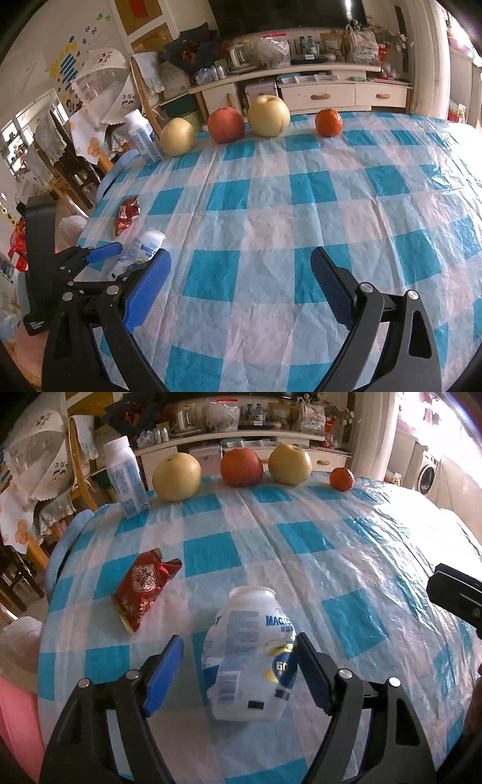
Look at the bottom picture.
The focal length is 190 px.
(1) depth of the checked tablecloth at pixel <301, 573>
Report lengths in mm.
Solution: 168 millimeters
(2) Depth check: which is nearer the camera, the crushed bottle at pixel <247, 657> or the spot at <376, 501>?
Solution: The crushed bottle at pixel <247, 657>
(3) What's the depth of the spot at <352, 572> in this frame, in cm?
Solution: 16.8 centimeters
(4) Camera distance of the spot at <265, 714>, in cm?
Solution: 7.5 centimeters
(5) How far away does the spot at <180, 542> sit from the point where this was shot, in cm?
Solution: 19.8 centimeters
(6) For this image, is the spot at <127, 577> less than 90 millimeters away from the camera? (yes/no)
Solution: No
